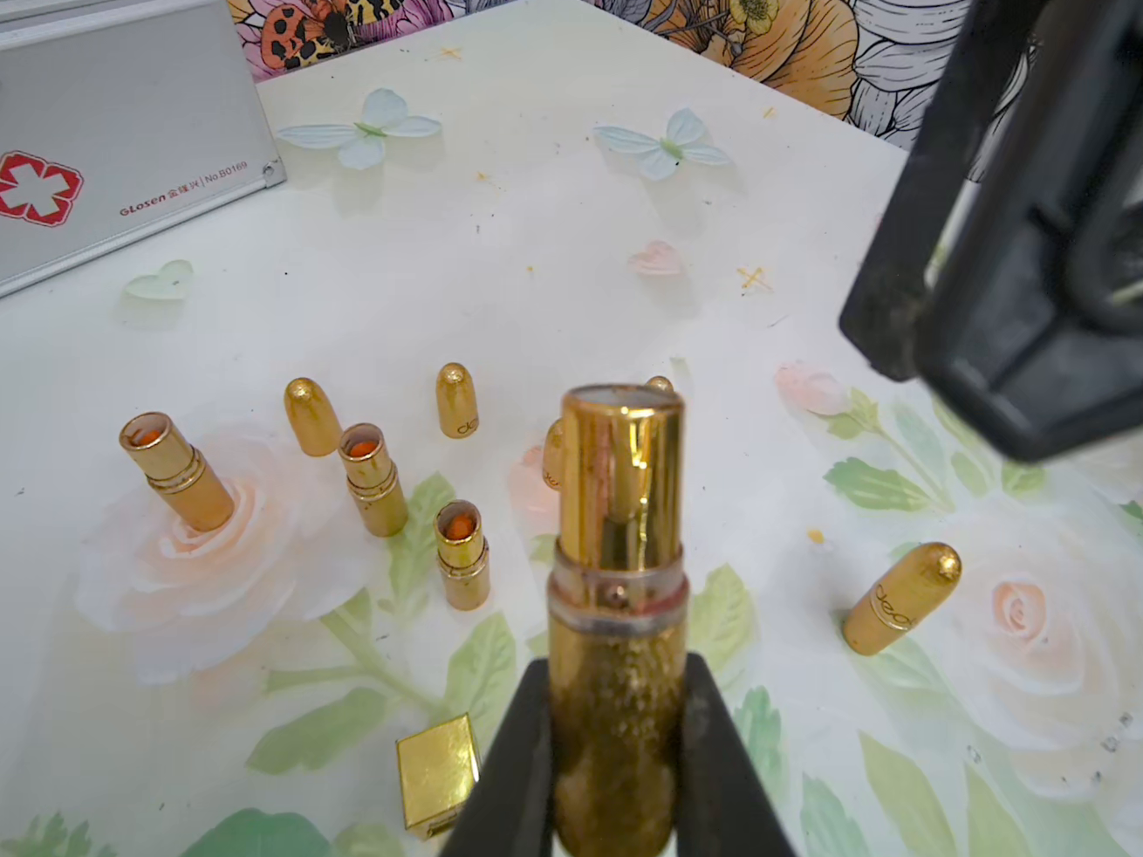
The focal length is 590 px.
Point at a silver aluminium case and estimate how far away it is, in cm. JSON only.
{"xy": [28, 154], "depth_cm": 30.3}
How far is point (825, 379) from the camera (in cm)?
35.8
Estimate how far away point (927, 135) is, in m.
0.105
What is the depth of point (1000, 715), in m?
0.248
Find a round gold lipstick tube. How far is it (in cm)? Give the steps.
Location: (617, 488)
Edge pixels: (548, 629), (685, 629)
Span in the image = 685 − 548 = 137 px
Actual span ≈ 1.9 cm
Distance from the camera = focal length × actual span ÷ span in the image = 590 × 1.9 ÷ 137 = 8.2 cm
